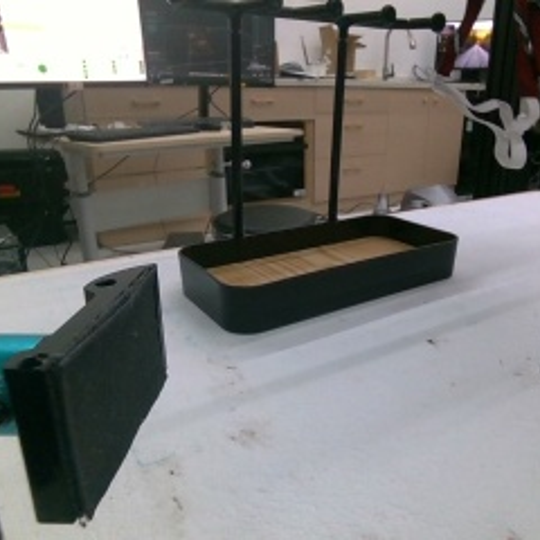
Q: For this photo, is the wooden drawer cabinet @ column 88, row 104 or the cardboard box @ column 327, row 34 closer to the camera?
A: the wooden drawer cabinet
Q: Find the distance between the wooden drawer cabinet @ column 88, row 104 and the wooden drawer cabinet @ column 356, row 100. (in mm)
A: 1557 millimetres
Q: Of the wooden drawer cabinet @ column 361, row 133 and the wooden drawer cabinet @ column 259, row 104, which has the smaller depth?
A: the wooden drawer cabinet @ column 259, row 104
